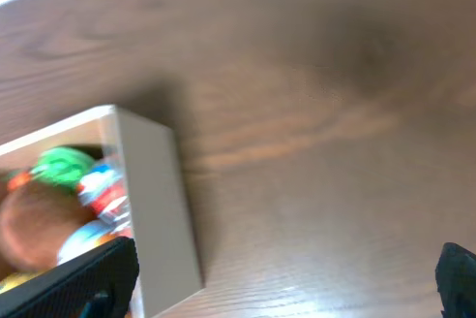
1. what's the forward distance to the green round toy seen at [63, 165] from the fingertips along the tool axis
21.1cm
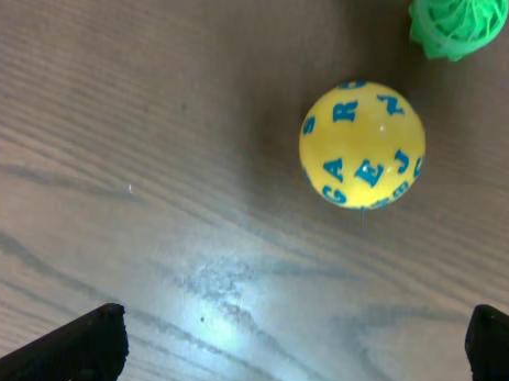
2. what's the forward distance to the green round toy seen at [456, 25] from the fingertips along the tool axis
14.8cm
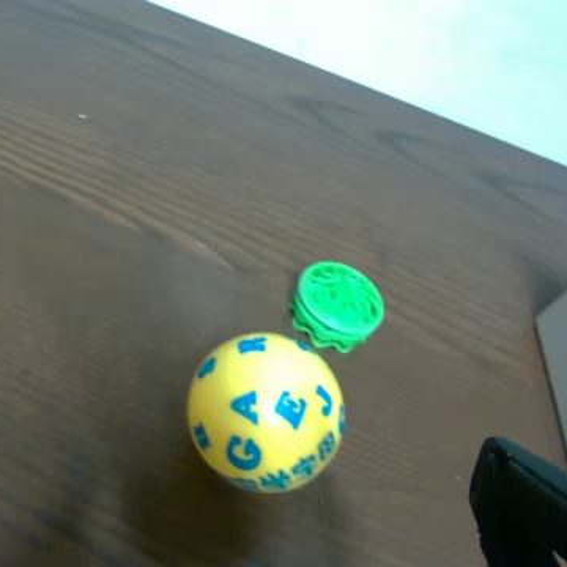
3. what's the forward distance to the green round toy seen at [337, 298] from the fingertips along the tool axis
18.7cm
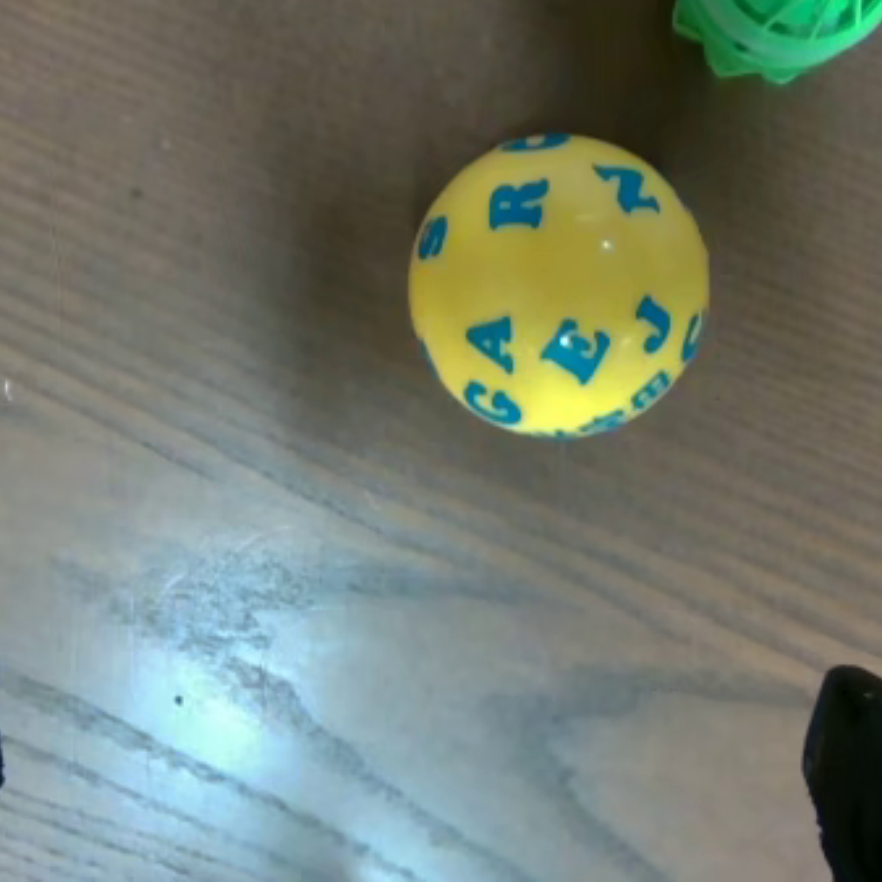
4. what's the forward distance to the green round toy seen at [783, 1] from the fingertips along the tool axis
14.8cm
